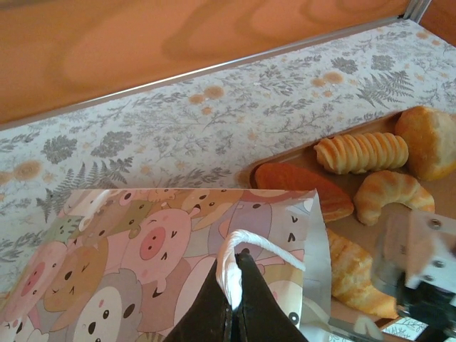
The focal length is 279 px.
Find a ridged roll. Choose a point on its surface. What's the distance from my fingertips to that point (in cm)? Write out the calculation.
Where the fingertips would meet: at (233, 266), depth ~ 9.6 cm
Ridged roll: at (363, 151), depth ~ 42.5 cm
Forward = object depth - fingertip depth = 42.5 - 9.6 = 32.9 cm
Right of the fingertips ~ 20.6 cm
Down from the fingertips ~ -6.2 cm
Straight-line distance = sqrt(forward**2 + right**2 + down**2) = sqrt(32.9**2 + 20.6**2 + (-6.2)**2) = 39.3 cm
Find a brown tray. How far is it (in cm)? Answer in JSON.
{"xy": [285, 159], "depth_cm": 46.6}
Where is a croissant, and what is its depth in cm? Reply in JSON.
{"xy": [392, 196], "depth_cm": 39.3}
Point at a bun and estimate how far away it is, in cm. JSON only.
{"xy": [429, 142], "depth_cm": 42.4}
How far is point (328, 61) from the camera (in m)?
0.628
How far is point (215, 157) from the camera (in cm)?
47.2
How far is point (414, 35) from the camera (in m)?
0.696
